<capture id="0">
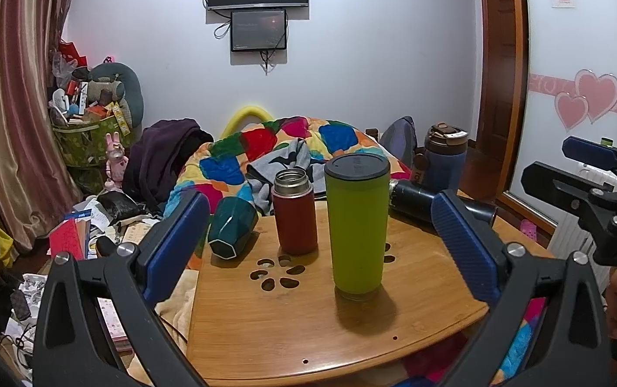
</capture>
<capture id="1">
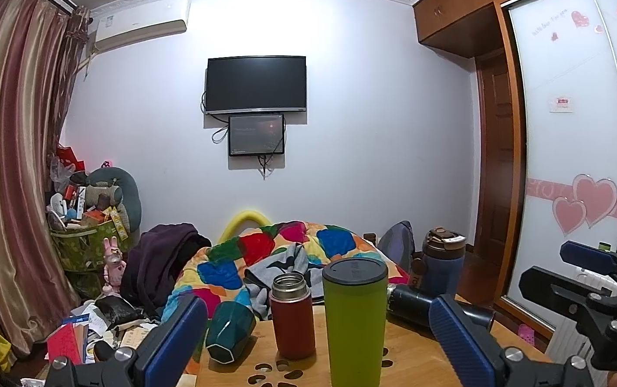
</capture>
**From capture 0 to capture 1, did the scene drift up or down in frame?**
down

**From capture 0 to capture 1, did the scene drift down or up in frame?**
down

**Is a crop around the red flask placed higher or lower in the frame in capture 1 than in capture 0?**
lower

